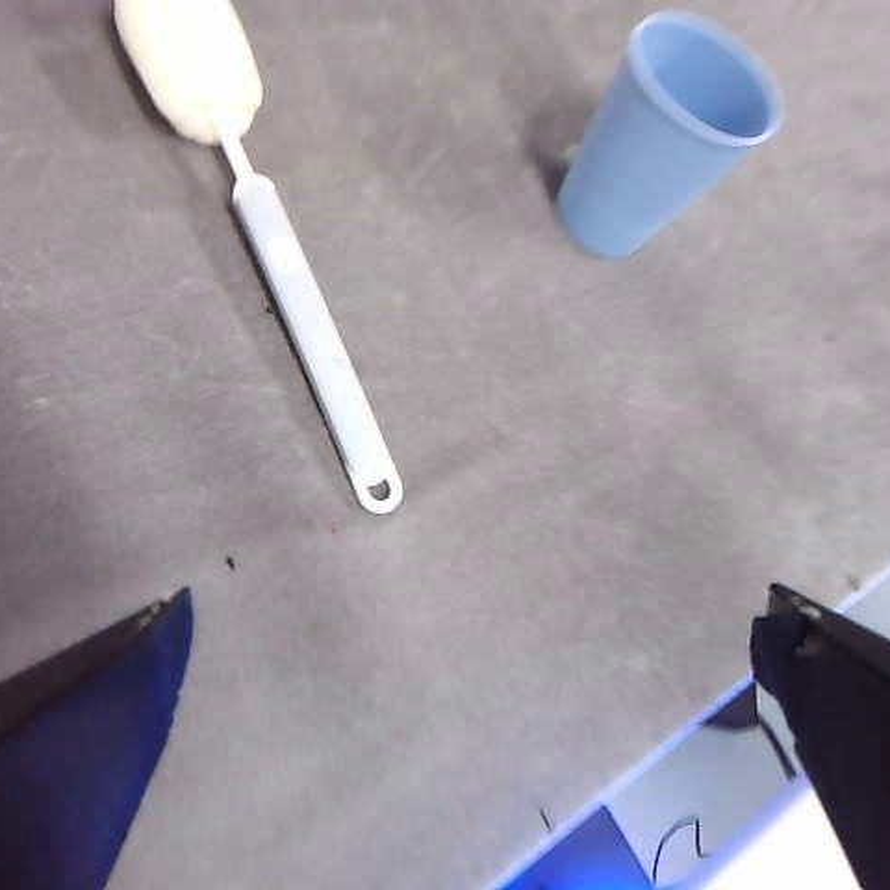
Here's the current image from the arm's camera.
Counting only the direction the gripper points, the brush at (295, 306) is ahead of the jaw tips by 26.7 centimeters.
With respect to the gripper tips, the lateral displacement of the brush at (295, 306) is 8.3 centimeters left.
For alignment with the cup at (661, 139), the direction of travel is right.
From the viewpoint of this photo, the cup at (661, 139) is 40.2 centimeters away.
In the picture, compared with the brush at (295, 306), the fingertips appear lower.
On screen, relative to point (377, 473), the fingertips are lower.
